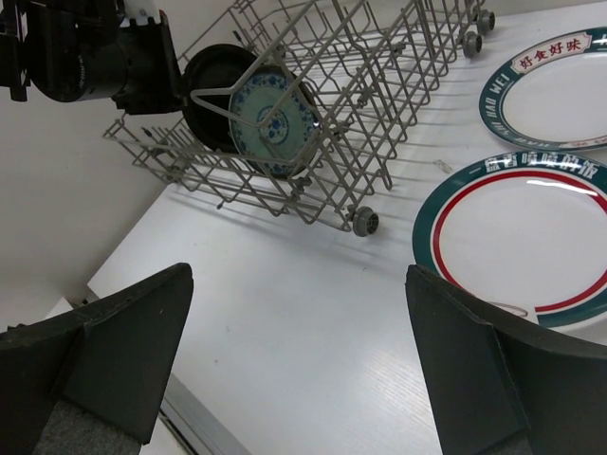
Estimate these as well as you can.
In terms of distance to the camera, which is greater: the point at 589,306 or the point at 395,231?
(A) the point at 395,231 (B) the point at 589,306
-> A
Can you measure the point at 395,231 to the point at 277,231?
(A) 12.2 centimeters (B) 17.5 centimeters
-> B
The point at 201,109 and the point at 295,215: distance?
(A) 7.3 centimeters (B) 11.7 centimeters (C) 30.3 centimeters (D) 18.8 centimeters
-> D
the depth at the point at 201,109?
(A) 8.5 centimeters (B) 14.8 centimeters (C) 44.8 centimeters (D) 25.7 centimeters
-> C
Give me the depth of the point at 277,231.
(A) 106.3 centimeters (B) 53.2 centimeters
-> B
